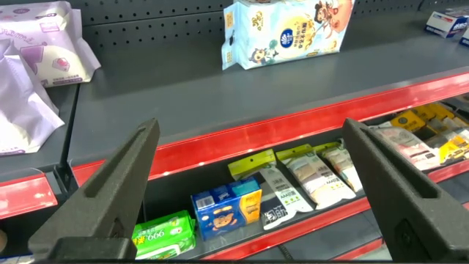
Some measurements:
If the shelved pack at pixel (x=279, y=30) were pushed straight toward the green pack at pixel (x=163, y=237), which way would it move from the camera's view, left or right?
Left
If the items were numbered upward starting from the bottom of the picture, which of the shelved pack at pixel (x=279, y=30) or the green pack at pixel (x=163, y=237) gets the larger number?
The shelved pack
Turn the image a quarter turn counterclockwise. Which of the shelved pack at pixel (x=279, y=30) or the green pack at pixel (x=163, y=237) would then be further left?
The shelved pack
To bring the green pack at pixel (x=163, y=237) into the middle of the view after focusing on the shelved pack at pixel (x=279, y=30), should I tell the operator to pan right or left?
Left
